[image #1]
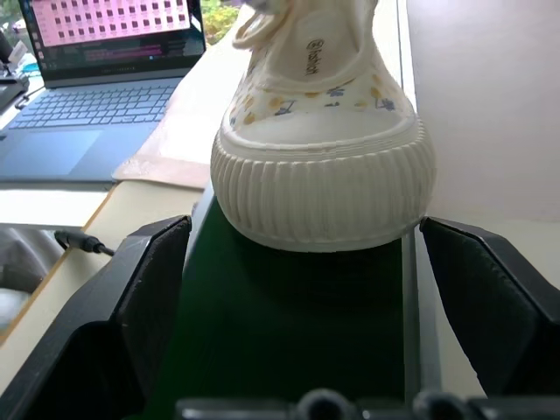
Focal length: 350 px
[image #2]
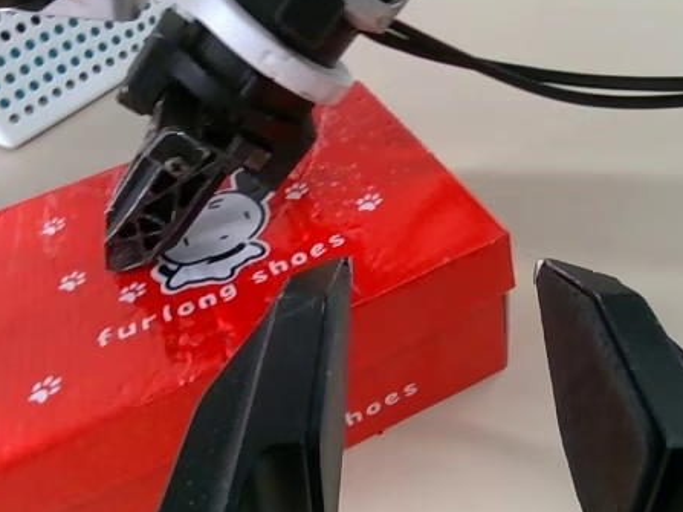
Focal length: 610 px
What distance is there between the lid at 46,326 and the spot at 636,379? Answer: 214mm.
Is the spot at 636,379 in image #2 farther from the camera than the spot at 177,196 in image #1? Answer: No.
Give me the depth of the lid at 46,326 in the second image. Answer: 227mm.
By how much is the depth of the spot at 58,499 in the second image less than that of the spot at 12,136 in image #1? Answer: 360mm.
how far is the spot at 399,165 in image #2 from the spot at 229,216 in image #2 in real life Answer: 72mm.
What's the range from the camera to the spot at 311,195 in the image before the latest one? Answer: 98mm.
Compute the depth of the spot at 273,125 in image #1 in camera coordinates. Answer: 106mm.
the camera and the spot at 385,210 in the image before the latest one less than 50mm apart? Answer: No.
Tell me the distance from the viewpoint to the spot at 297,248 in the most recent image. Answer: 228mm.
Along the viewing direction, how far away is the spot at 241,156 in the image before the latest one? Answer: 105mm.
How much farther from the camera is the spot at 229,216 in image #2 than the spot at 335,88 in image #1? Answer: 143mm.
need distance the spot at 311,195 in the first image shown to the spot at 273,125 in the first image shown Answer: 25mm.
